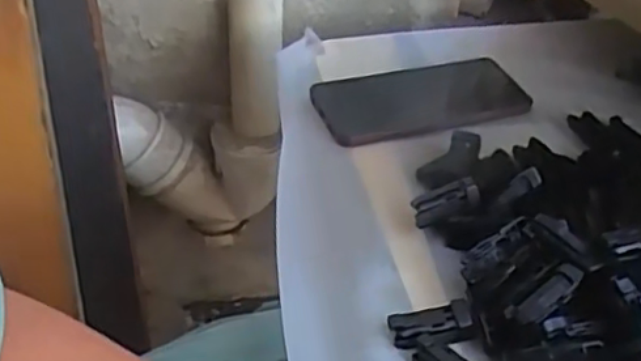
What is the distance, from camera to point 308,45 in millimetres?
660

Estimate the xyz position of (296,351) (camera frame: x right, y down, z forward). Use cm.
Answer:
(-1.2, 9.0, 40.5)

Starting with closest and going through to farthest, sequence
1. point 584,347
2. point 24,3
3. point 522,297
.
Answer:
1. point 584,347
2. point 522,297
3. point 24,3

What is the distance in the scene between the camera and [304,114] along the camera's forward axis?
0.572m

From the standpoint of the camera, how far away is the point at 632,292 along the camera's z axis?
0.378 metres

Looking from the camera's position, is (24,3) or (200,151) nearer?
(24,3)

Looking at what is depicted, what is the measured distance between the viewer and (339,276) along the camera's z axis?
44.3cm

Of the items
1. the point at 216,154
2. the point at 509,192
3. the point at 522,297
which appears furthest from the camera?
the point at 216,154

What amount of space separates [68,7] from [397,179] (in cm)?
32.4

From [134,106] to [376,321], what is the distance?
435mm

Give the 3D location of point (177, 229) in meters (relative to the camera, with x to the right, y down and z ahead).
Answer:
(-0.171, 0.060, 0.957)

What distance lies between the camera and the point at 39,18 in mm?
657

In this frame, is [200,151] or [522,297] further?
[200,151]

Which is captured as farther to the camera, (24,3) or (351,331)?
(24,3)

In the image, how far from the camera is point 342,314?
1.390ft

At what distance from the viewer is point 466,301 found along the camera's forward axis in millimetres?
428

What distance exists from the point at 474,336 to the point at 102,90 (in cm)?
43.1

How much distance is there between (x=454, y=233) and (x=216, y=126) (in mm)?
407

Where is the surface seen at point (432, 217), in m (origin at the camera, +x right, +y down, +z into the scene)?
(0.071, 0.023, 0.472)

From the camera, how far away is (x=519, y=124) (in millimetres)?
582

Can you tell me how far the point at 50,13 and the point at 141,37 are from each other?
0.118m

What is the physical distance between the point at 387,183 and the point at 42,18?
33.4 centimetres

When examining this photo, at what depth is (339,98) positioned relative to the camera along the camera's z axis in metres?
0.596
